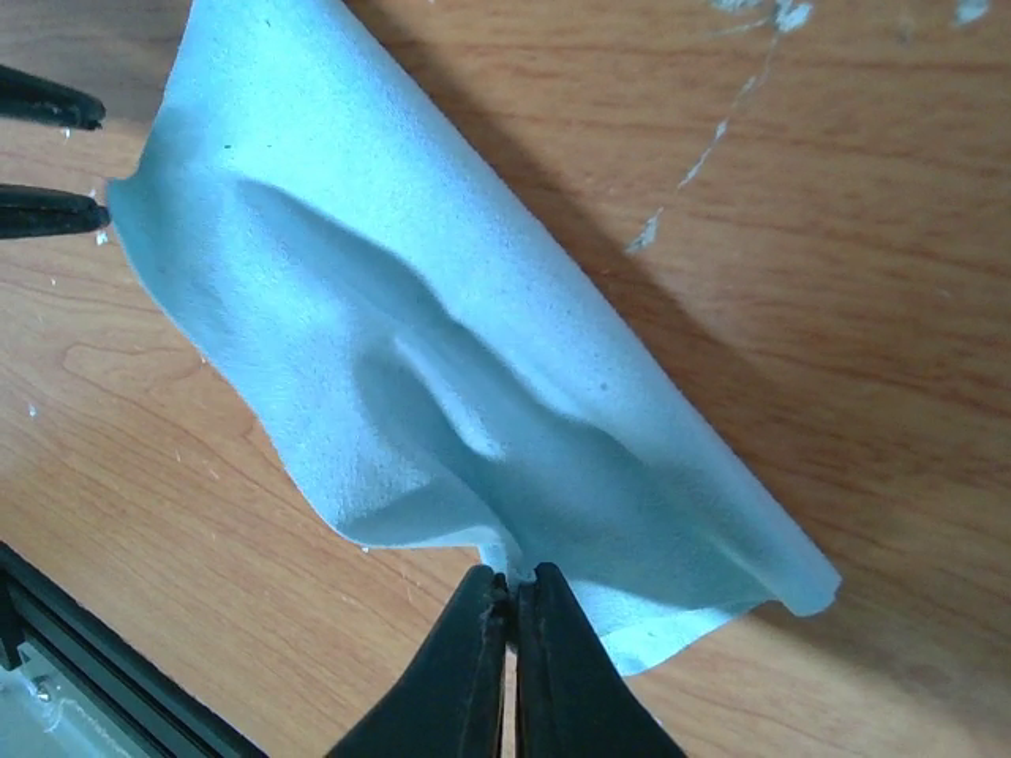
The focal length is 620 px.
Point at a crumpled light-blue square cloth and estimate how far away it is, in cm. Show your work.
Position in the image: (443, 348)
Edge pixels: (172, 66), (672, 654)
Size in the image = sqrt((672 - 172)^2 + (654 - 66)^2) = 772 px
Physical size: about 13.9 cm
Depth = focal length * physical size / size in the image = 620 * 13.9 / 772 = 11.2 cm
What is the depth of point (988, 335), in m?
0.068
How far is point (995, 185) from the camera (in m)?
0.063
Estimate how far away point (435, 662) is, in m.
0.063
